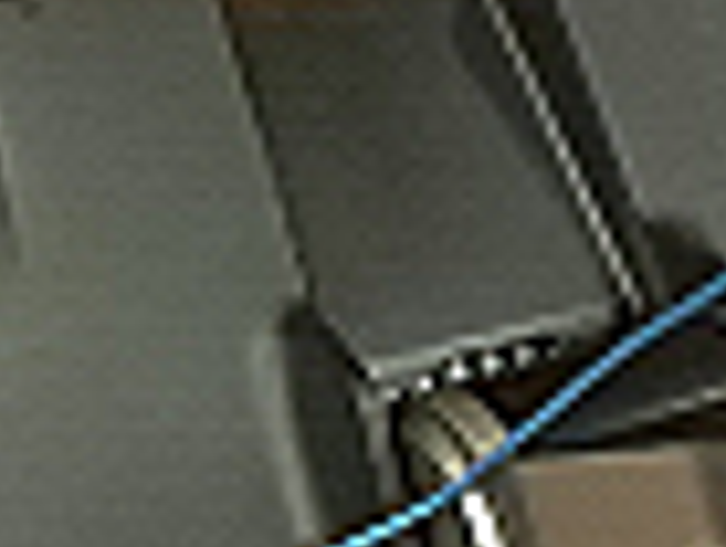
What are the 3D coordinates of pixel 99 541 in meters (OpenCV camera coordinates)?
(-0.106, 0.109, 0.376)

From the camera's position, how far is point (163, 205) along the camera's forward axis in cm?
42.2

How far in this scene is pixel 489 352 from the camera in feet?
1.595

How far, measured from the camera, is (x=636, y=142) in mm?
525

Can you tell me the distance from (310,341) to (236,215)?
0.221 ft

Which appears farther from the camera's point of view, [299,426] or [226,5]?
[226,5]

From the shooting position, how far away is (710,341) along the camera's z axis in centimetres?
40.5

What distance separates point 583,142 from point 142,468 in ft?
0.974

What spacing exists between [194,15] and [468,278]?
0.189m

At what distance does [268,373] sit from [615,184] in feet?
0.744

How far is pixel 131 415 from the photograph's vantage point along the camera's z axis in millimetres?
393

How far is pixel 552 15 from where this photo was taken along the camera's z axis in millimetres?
535

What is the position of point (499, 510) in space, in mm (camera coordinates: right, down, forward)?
(51, 90, 361)

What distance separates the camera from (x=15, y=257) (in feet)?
1.308

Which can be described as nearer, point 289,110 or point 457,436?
point 457,436

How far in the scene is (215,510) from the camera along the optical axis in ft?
1.273

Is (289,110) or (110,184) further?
(289,110)

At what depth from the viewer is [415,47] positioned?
530mm

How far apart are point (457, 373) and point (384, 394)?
83mm

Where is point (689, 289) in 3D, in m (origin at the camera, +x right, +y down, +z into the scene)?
(0.168, 0.009, 0.507)
